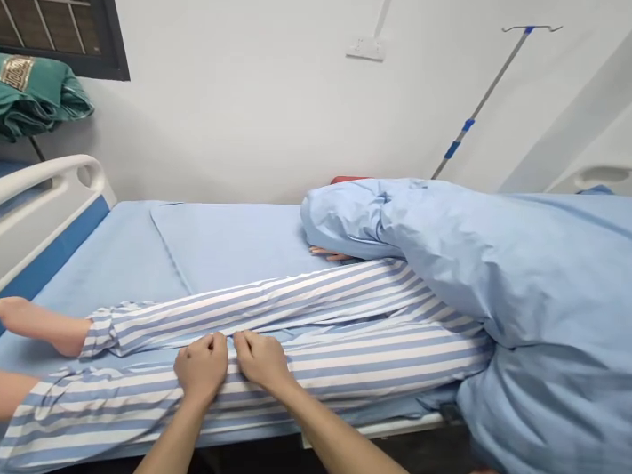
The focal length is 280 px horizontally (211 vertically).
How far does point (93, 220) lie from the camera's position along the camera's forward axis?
2.551 feet

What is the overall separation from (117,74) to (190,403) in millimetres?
1446

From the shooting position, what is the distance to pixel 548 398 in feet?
1.348

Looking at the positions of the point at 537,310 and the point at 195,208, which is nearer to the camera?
the point at 537,310

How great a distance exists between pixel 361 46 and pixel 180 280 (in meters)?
1.378

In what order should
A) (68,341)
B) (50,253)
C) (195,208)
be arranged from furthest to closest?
1. (195,208)
2. (50,253)
3. (68,341)

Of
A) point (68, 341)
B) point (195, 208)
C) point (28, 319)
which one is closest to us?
point (28, 319)

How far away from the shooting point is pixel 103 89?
3.324 ft

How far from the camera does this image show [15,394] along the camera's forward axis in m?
0.321

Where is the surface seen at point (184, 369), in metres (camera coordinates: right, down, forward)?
(-0.186, 0.245, 0.368)

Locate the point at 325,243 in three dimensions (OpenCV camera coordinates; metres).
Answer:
(0.021, 0.024, 0.845)

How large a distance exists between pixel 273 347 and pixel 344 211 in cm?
46.4

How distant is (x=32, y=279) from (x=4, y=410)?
13.37 inches

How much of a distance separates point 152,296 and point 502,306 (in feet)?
2.178

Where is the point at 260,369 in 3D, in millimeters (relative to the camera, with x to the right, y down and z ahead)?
(-80, 243, 381)

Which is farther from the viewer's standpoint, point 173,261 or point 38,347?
point 173,261

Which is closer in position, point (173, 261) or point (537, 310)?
point (537, 310)

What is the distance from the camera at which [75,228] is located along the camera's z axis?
0.676 m

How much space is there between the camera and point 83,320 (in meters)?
0.435

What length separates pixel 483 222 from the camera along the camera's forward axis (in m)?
0.548

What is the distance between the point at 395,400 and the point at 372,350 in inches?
4.92

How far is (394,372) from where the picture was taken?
0.463m

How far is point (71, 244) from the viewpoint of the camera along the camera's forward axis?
2.159 ft
